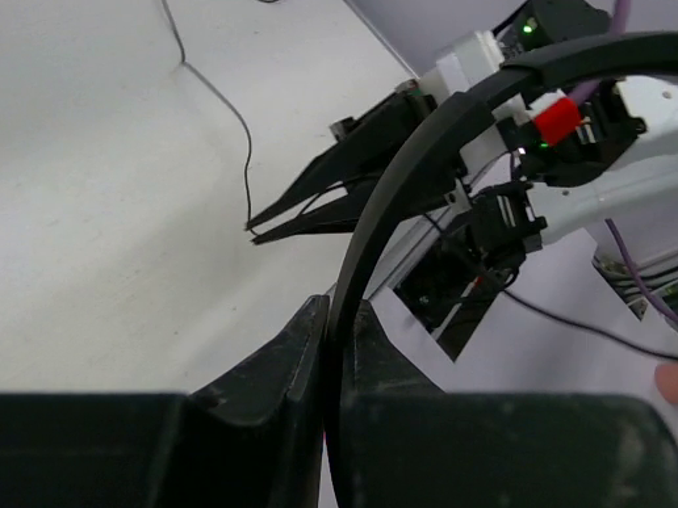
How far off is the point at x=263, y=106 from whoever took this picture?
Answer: It's roughly 0.617 m from the lens.
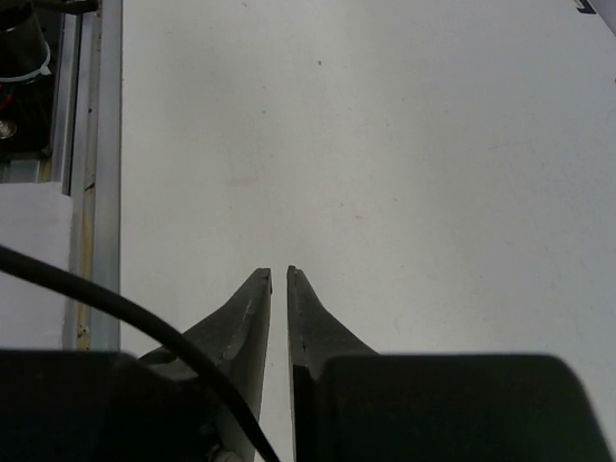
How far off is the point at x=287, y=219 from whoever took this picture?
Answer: It's roughly 0.380 m from the lens.
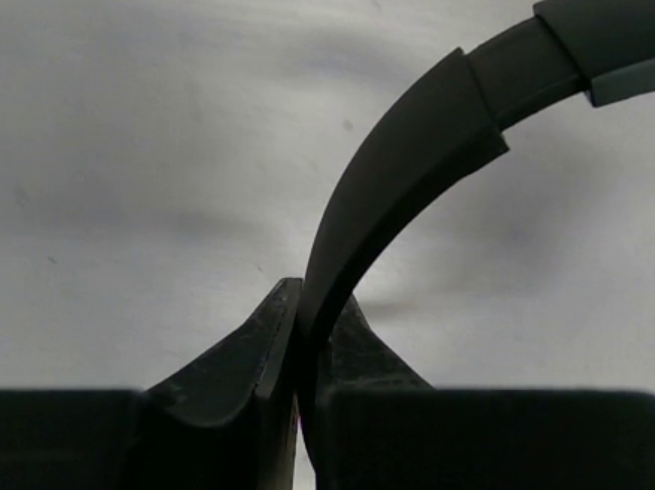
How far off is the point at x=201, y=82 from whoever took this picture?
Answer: It's roughly 0.195 m from the lens.
